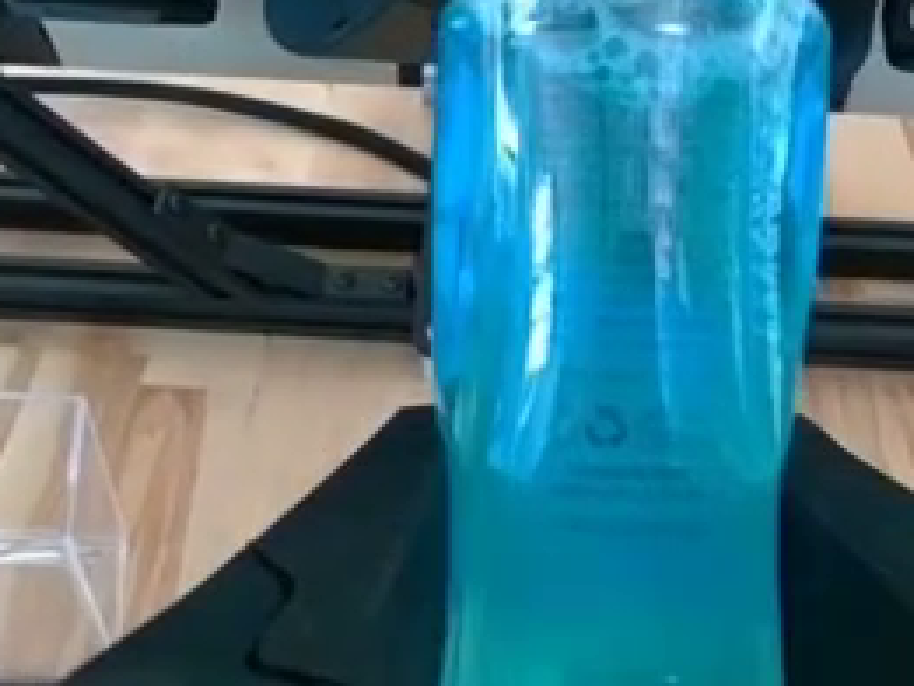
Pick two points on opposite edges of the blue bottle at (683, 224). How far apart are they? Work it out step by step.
True size ≈ 3.4 cm
Edge pixels: (432, 224), (821, 224)
Size in the image = 821 - 432 = 389 px
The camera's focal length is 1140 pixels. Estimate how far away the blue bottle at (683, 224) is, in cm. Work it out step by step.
Depth = focal length × true size / size in the image = 1140 × 3.4 / 389 = 10.0 cm
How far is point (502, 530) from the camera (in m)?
0.094
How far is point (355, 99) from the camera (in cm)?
59.9
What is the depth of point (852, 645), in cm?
7.8
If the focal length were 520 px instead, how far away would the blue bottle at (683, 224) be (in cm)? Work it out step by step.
Depth = focal length × true size / size in the image = 520 × 3.4 / 389 = 4.5 cm
